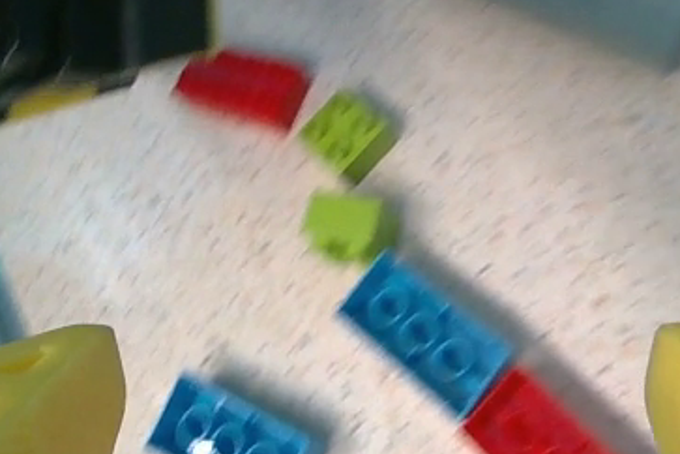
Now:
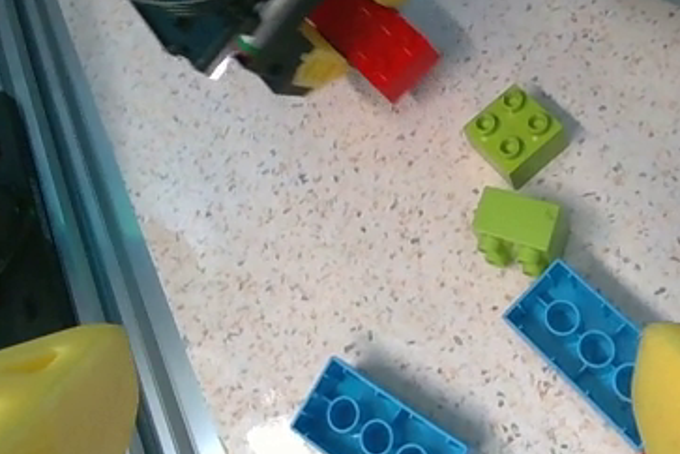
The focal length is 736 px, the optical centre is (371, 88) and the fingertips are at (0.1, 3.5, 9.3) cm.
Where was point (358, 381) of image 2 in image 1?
[208, 393]
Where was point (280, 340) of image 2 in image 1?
[141, 361]
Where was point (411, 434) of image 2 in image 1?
[259, 435]
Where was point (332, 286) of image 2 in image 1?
[188, 301]
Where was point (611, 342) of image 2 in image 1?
[436, 322]
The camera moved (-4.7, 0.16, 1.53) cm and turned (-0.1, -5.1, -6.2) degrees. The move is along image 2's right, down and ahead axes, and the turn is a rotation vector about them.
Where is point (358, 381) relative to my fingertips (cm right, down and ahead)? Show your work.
In image 1: (208, 393)
Lens distortion: small
Without the rotation = (208, 393) rotated by (0.1, 5.1, 6.2) degrees = (244, 371)
Parallax in x = 244 - 358 = -114 px
Pixels from centre = 244 - 371 = -127 px
Depth = (focal length · move right - pixels from centre · move ahead) / parallax = (736 · (-4.7) - (-127) · 1.53) / (-114) = (-3459.2 - (-194.31)) / (-114) = -3264.89 / (-114) = 28.6 cm
Right of the camera = (x - centre x) · depth / focal length = (358 - 371) · 28.6 / 736 = -0.5 cm
Down from the camera = (y - centre y) · depth / focal length = (381 - 88) · 28.6 / 736 = 11.4 cm
Offset = (right, down, depth) - fingertips = (-0.5, 11.4, 28.6) - (0.1, 3.5, 9.3) = (-0.6, 7.9, 19.3) cm
Would the fingertips close on that exact spot? no
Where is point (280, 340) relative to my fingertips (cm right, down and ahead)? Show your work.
In image 1: (141, 361)
Lens distortion: small
Without the rotation = (141, 361) rotated by (0.1, 5.1, 6.2) degrees = (184, 330)
Parallax in x = 184 - 280 = -96 px
Pixels from centre = 184 - 371 = -187 px
Depth = (focal length · move right - pixels from centre · move ahead) / parallax = (736 · (-4.7) - (-187) · 1.53) / (-96) = (-3459.2 - (-286.11)) / (-96) = -3173.09 / (-96) = 33.1 cm
Right of the camera = (x - centre x) · depth / focal length = (280 - 371) · 33.1 / 736 = -4.1 cm
Down from the camera = (y - centre y) · depth / focal length = (340 - 88) · 33.1 / 736 = 11.3 cm
Offset = (right, down, depth) - fingertips = (-4.1, 11.3, 33.1) - (0.1, 3.5, 9.3) = (-4.2, 7.8, 23.8) cm
Would the fingertips close on that exact spot? no
